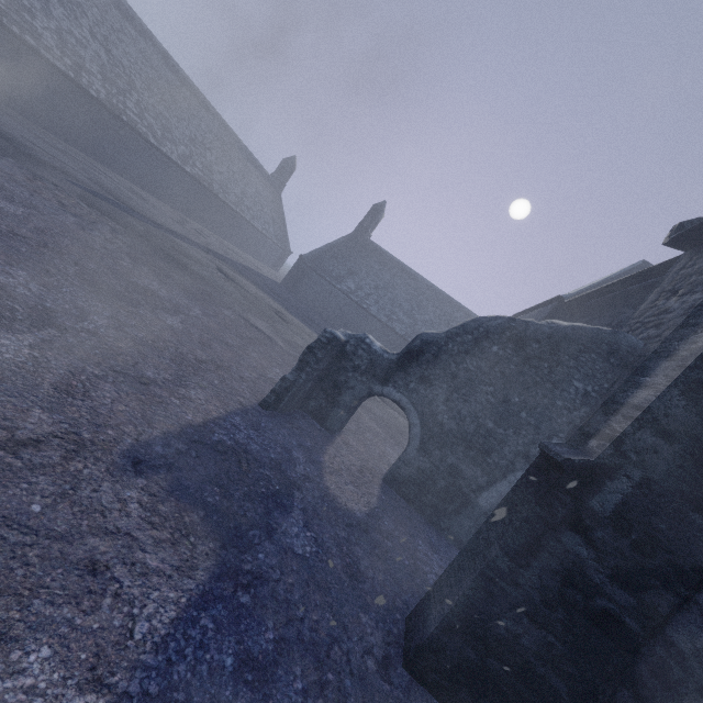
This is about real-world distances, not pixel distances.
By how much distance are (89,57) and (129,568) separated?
2700 cm

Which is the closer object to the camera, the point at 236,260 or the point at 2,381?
the point at 2,381

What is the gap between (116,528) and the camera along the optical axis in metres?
2.46

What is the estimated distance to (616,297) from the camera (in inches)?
404

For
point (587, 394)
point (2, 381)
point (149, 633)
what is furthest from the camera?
point (587, 394)

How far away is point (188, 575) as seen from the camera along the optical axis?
2506 mm

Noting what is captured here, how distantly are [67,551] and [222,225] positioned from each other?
115ft

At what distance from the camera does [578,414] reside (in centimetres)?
580

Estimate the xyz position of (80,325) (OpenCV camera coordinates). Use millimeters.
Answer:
(-3379, -322, 4387)

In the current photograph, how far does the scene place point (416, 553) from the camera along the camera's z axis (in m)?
5.00

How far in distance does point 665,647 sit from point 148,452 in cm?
438

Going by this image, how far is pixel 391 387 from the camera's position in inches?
261

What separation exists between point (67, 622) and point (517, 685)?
3.29m

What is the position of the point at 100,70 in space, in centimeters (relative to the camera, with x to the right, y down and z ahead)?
(-1390, -1554, 1947)

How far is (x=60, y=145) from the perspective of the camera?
16.8 metres

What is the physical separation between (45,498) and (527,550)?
3.57 metres

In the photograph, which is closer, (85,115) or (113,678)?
(113,678)

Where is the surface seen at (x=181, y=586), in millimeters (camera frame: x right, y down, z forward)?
(-1163, 1607, 2408)

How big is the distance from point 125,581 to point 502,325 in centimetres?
604

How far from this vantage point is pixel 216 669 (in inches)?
83.2

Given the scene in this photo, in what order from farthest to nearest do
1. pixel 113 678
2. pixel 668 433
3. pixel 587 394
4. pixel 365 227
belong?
pixel 365 227 → pixel 587 394 → pixel 668 433 → pixel 113 678

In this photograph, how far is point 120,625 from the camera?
1987 mm

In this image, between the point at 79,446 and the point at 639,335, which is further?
the point at 639,335
